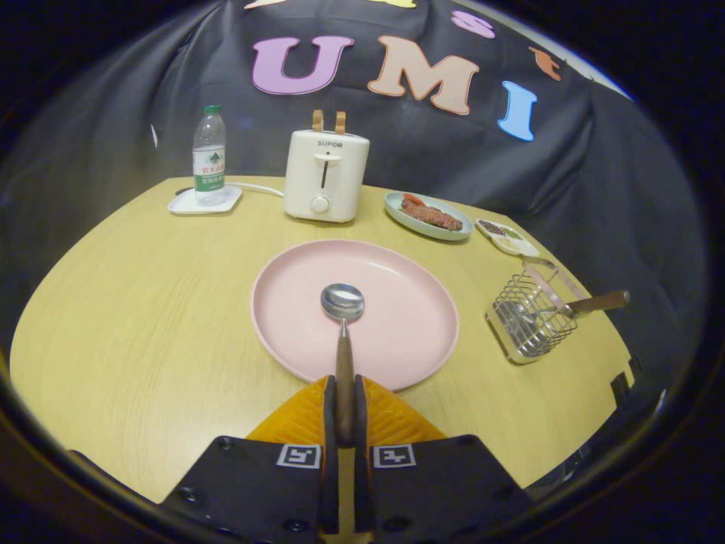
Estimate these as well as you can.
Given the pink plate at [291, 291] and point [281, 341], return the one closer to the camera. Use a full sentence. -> Out of the pink plate at [291, 291] and point [281, 341], closest to the camera is point [281, 341].
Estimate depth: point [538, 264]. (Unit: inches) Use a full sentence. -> In camera coordinates, point [538, 264] has a depth of 10.5 in.
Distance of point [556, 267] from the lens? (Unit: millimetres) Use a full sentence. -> Point [556, 267] lies at roughly 257 mm from the camera.
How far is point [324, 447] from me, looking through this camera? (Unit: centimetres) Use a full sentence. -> The distance from the camera to point [324, 447] is 6.9 cm.
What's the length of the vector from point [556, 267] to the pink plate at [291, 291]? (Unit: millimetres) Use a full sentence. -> As the crow flies, point [556, 267] to the pink plate at [291, 291] is 341 mm.
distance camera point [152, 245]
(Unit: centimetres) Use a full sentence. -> Point [152, 245] has a depth from the camera of 27.7 cm.
